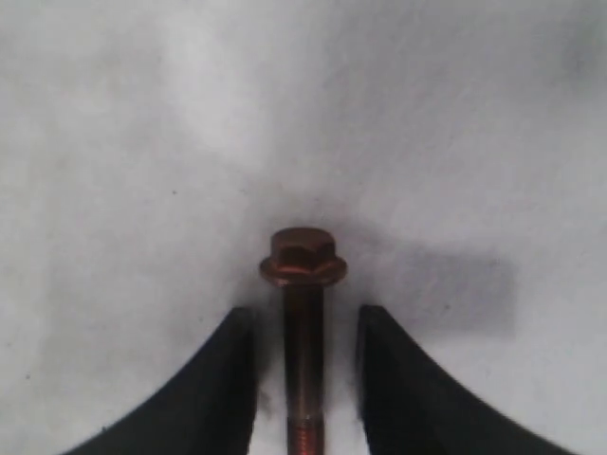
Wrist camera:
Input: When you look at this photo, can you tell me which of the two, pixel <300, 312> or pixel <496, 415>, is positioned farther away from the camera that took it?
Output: pixel <300, 312>
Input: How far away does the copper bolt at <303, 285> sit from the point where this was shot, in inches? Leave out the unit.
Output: 4.3
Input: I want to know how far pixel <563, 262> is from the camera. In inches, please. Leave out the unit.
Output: 4.9
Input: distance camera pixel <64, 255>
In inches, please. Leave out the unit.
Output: 4.6
